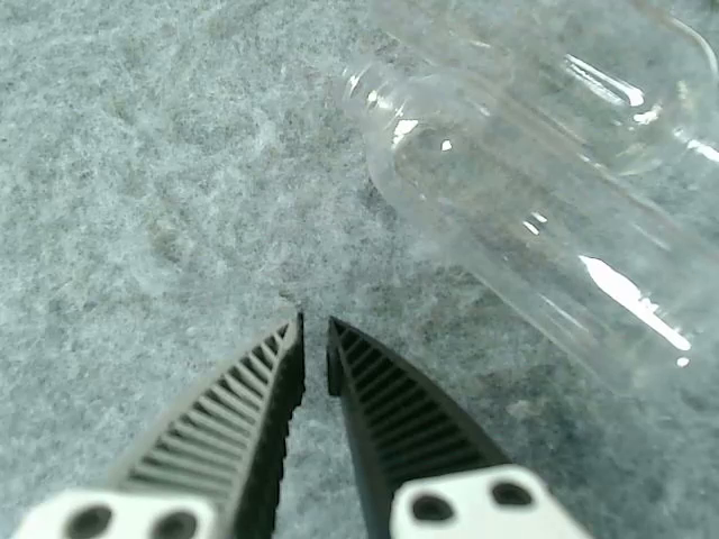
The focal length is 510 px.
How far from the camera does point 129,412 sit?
0.490 ft

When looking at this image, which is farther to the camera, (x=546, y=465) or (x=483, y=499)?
(x=546, y=465)

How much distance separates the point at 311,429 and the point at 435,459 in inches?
2.55

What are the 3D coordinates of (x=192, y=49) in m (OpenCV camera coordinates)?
(-0.056, -0.076, 0.172)

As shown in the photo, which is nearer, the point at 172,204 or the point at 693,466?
the point at 693,466

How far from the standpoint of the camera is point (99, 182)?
167 mm

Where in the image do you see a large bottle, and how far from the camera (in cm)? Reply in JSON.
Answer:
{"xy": [529, 215], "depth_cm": 14.6}

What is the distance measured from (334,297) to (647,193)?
0.307 ft

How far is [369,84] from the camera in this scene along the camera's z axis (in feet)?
0.531

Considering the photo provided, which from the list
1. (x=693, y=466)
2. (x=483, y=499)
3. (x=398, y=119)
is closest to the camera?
(x=483, y=499)

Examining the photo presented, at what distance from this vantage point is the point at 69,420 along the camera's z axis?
0.151 m

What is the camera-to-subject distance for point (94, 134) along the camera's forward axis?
171 mm

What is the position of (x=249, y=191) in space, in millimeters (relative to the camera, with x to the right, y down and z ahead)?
(-34, -26, 159)

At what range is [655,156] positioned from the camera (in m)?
0.146

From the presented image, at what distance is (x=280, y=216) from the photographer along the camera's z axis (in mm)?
156

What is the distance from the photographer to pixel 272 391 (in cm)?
10.7

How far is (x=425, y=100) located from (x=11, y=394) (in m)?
0.157

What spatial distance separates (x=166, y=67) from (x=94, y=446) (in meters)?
0.123
